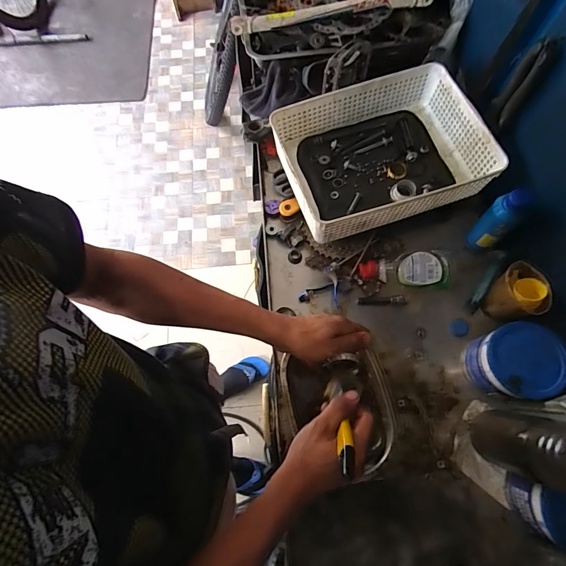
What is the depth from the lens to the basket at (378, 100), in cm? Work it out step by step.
Edge pixels: (288, 180), (482, 118)
Real span parallel to the image plane ≈ 36.1 cm
Apparent span = √((482 − 288)² + (180 − 118)²) = 204 px
Focal length ≈ 350 px
Distance from the camera = focal length × real span / apparent span = 350 × 36.1 / 204 = 61.9 cm
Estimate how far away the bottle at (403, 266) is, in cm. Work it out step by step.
Edge pixels: (357, 269), (449, 269)
Real span parallel to the image plane ≈ 16.0 cm
Apparent span = 449 − 357 = 92 px
Distance from the camera = focal length × real span / apparent span = 350 × 16.0 / 92 = 60.9 cm
